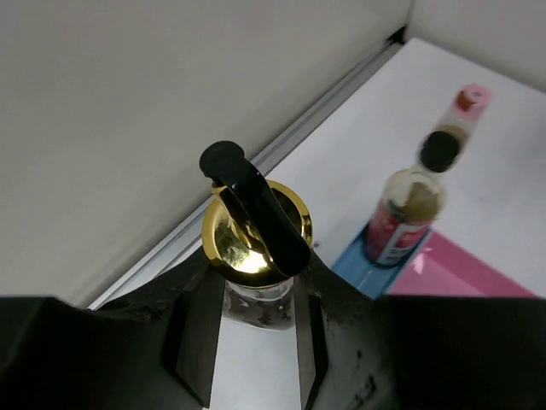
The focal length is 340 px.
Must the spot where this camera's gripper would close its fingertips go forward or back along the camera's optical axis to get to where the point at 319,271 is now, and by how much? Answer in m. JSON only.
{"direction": "back", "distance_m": 0.046}

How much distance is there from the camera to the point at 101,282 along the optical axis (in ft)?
1.64

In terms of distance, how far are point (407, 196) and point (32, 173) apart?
369 mm

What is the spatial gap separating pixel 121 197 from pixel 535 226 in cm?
60.2

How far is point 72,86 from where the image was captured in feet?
0.97

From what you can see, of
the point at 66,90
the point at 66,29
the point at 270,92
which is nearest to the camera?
the point at 66,29

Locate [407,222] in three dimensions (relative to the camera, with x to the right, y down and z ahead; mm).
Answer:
(141, 15, 350)

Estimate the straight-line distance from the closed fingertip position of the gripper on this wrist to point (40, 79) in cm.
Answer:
25.6

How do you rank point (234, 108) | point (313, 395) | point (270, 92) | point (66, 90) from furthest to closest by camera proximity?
1. point (270, 92)
2. point (234, 108)
3. point (66, 90)
4. point (313, 395)

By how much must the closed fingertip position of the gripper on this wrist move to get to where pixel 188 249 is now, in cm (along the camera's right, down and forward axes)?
(-12.7, 4.9, 38.0)

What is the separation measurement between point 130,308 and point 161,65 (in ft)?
1.12

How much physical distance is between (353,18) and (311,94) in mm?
144

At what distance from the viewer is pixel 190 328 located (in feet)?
0.28

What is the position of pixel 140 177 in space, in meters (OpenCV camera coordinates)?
(-0.170, -0.040, 0.428)

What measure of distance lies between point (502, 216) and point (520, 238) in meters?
0.04

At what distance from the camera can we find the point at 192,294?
8.6 cm

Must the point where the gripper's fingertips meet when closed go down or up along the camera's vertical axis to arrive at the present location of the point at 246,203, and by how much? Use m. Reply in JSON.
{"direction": "up", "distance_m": 0.018}

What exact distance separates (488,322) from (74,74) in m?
0.35

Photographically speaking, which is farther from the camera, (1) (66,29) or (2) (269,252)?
(1) (66,29)

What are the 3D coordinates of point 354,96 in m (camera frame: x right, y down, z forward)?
(0.160, -0.221, 0.658)

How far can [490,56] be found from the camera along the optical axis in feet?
2.20

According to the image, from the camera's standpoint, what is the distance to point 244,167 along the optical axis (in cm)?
9.2

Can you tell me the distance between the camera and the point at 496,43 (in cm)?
64.8

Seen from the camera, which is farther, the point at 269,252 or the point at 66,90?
the point at 66,90

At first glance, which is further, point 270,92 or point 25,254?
point 270,92

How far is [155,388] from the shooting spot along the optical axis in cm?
6.8

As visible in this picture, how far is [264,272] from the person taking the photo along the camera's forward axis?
0.11m
